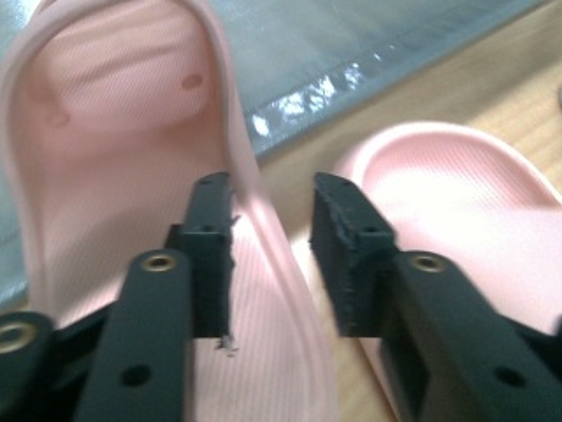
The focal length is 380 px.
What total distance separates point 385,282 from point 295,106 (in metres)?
0.149

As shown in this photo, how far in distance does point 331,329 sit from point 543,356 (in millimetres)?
101

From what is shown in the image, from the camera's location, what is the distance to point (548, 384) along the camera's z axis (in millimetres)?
52

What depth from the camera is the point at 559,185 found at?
21.4cm

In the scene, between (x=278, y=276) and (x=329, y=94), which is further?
(x=329, y=94)

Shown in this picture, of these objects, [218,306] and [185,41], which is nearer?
[218,306]

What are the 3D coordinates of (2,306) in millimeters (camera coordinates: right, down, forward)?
(-114, 39, 145)

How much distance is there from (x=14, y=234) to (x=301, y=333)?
5.16 inches

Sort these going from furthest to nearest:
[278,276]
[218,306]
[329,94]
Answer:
[329,94] > [278,276] > [218,306]

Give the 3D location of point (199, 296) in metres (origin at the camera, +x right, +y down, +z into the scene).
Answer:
(-0.018, 0.018, 0.080)

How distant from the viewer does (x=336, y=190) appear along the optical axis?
10.2 cm

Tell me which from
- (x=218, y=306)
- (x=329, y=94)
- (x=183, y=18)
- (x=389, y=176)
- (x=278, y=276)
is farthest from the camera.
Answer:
(x=329, y=94)

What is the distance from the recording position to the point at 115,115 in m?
0.179

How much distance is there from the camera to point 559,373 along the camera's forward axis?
0.065 meters

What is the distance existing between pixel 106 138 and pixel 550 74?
0.269 m

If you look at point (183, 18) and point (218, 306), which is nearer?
point (218, 306)

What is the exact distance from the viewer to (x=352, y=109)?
21.9cm

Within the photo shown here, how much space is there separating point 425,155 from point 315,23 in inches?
5.13

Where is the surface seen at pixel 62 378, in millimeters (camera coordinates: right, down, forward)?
(-35, 27, 58)

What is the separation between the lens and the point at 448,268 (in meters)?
0.076

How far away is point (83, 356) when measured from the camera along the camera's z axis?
0.207 feet

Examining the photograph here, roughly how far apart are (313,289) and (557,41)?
9.67 inches

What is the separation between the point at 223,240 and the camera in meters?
0.080
